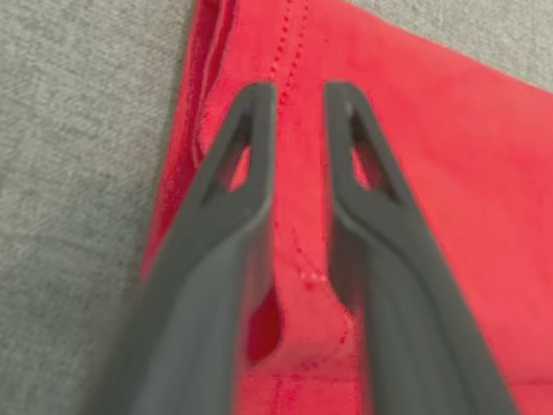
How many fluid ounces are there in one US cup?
8 fluid ounces

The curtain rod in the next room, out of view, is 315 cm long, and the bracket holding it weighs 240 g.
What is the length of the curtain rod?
315 cm

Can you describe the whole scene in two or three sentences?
A piece of red fabric with visible stitching lies on a grey woven surface. Two dark grey gripper fingers with openings near their tips reach in from the bottom of the view, over the fabric.

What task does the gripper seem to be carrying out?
Handling or folding a cloth

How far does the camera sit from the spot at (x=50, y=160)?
Roughly 12.3 cm

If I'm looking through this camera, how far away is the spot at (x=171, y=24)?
Roughly 14.0 cm

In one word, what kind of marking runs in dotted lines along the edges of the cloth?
Stitching

